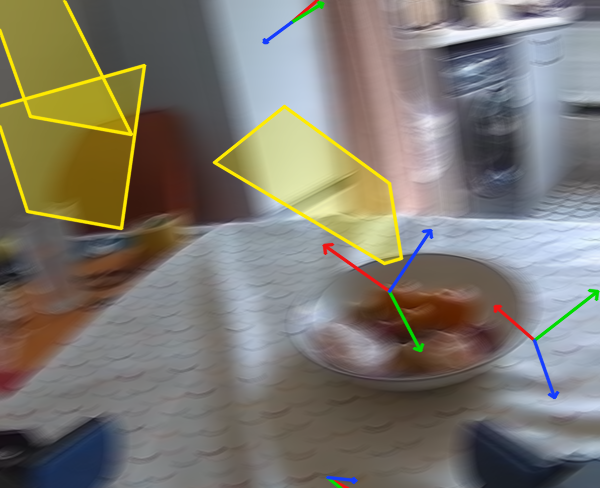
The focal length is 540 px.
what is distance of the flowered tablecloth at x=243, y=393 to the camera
~1.5 ft.

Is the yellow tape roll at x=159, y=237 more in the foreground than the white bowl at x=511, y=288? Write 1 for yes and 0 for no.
0

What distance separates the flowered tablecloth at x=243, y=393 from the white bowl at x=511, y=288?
~0.8 ft.

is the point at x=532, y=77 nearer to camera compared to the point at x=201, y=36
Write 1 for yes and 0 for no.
0

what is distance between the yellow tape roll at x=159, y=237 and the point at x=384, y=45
~3.2 ft.

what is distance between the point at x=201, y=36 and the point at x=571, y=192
~7.1 ft.

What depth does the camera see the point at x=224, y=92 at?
~4.1 ft.

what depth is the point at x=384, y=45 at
~4.8 ft.

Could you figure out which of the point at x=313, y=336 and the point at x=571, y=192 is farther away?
The point at x=571, y=192.

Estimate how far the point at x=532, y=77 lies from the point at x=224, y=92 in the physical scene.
~5.4 ft.

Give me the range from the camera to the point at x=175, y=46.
~4.2 ft.

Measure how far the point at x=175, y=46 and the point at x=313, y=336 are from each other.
~3.5 ft.

